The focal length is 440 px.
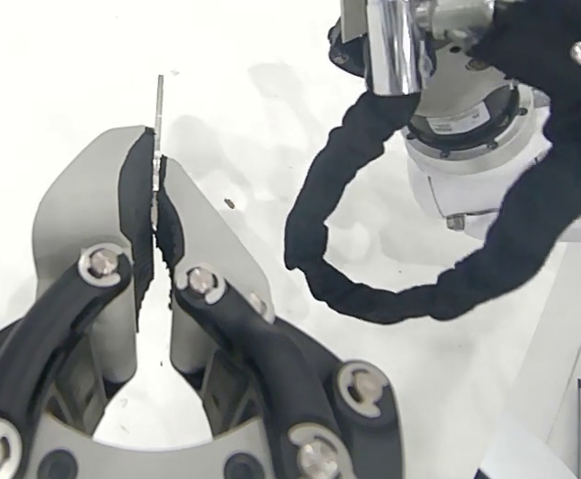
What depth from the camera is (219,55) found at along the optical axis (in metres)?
0.414

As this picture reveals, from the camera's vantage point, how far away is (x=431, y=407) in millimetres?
419

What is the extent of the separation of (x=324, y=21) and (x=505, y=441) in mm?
689

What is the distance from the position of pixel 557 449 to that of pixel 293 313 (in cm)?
130.7

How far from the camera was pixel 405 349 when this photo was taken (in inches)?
16.60

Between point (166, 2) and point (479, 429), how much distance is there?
476 mm

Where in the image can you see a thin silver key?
(159,117)

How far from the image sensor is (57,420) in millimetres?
66

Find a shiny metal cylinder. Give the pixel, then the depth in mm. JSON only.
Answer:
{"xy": [392, 39], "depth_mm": 167}

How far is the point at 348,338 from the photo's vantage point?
15.56 inches

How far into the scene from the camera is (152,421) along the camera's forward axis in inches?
11.71

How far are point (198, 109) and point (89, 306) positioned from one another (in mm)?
335

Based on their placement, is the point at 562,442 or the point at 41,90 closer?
the point at 41,90

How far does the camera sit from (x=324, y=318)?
38.9 centimetres

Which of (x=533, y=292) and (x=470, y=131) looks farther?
(x=533, y=292)

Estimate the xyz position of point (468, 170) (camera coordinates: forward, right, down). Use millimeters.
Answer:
(312, 109, -45)

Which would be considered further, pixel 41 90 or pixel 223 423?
pixel 41 90

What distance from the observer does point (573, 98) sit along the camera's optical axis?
0.174 meters

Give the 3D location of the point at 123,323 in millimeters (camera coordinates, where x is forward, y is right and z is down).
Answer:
(88, -33, 18)

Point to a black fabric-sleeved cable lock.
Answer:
[508,242]
